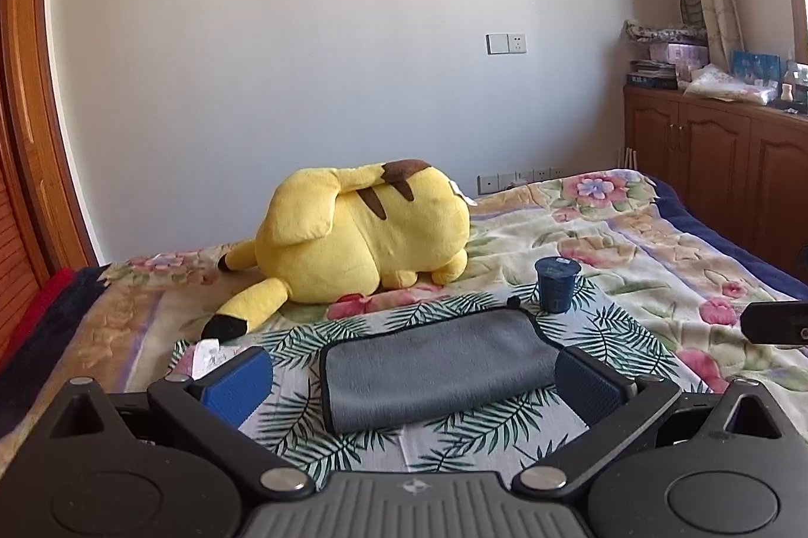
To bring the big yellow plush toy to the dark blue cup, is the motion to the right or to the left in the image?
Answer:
right
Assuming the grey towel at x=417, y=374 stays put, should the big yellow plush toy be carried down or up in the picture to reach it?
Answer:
down
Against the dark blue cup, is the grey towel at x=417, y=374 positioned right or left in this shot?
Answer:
left
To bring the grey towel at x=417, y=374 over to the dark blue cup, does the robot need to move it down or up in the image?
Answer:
up
